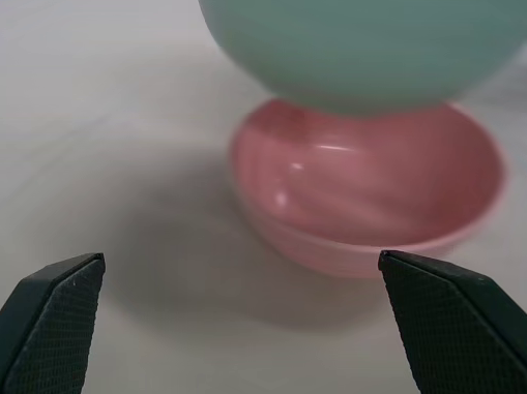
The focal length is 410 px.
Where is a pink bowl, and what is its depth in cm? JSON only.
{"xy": [372, 187], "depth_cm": 25.0}
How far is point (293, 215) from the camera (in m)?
0.24
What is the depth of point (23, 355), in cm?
6.1
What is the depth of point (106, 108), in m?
0.37
